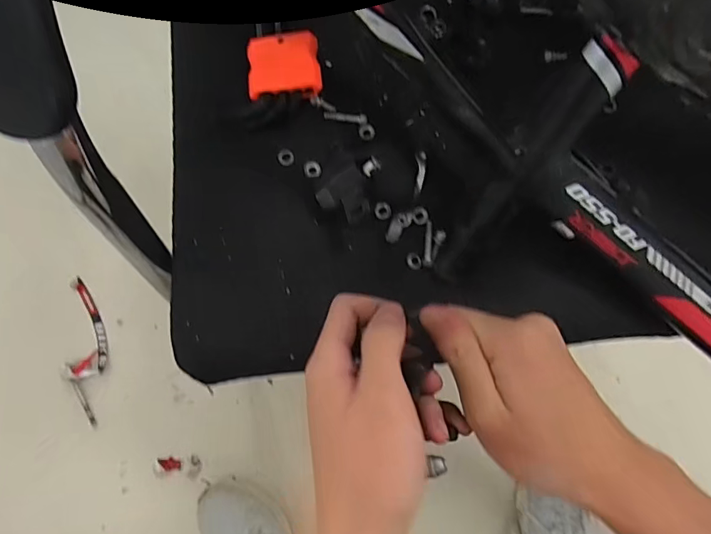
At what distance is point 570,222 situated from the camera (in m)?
0.308

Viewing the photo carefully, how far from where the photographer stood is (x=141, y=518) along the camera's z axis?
2.296 ft

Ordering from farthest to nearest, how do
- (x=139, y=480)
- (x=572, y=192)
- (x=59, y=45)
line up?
(x=139, y=480) > (x=572, y=192) > (x=59, y=45)

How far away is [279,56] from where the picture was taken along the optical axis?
0.350 m

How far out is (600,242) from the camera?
1.024ft

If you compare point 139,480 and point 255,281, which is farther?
point 139,480

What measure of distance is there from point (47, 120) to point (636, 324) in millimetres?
376

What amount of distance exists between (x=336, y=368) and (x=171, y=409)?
598mm

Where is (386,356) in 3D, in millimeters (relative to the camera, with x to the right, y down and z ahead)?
(14, 42, 224)

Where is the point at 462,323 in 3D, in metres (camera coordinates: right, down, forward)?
(0.054, 0.029, 0.246)

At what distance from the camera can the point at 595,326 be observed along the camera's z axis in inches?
14.05

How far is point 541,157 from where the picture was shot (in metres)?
0.301

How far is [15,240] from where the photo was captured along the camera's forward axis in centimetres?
76.0

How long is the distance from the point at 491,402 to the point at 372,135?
21.7cm

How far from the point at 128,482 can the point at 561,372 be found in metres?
0.713

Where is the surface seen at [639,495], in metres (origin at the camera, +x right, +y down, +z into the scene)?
(0.129, 0.105, 0.226)

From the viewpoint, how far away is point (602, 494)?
9.06 inches

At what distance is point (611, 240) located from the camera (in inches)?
12.34

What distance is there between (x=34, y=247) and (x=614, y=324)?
0.842 metres

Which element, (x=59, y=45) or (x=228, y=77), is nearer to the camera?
(x=59, y=45)

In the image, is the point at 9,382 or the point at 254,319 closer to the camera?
the point at 254,319

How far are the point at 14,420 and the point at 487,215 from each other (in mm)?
810

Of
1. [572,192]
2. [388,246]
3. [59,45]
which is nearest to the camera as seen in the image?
[59,45]
